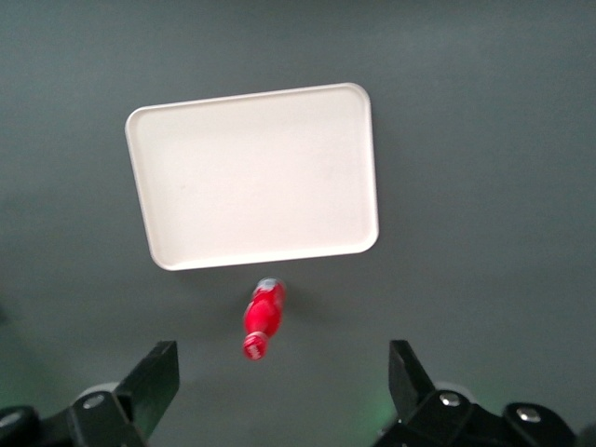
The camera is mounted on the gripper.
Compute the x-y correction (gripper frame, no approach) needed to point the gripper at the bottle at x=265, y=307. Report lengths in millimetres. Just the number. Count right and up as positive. (-46, -117)
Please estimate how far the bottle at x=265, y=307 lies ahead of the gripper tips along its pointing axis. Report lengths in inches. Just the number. 14.2
